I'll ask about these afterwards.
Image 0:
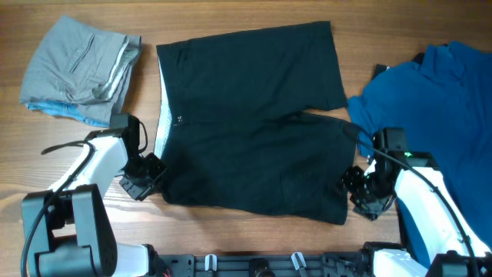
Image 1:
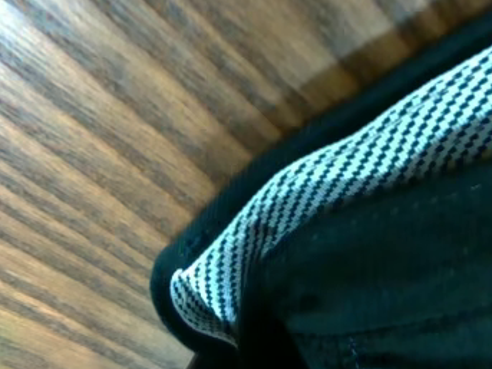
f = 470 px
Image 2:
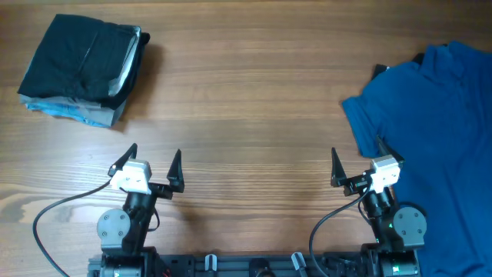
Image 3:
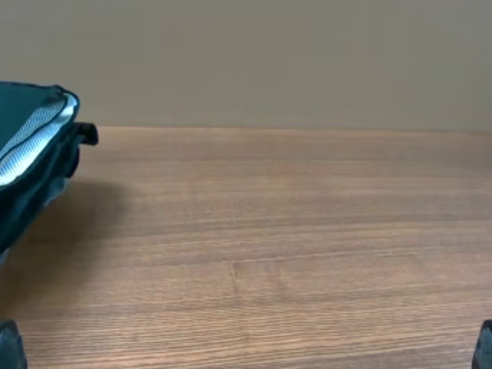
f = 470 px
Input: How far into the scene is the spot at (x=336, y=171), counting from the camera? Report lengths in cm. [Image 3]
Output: 54.8
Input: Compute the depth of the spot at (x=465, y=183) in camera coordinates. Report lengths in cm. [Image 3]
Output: 55.3
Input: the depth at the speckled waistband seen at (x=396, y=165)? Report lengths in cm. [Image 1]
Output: 7.2
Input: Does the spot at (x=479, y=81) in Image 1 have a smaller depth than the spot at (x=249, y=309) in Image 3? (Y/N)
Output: Y
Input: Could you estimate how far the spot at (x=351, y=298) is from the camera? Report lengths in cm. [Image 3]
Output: 36.5
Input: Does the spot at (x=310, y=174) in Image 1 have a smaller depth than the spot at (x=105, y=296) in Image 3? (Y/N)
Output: Y
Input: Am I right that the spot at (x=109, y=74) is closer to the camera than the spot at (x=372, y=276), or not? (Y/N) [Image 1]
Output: Y
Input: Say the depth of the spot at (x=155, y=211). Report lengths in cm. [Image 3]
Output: 44.4
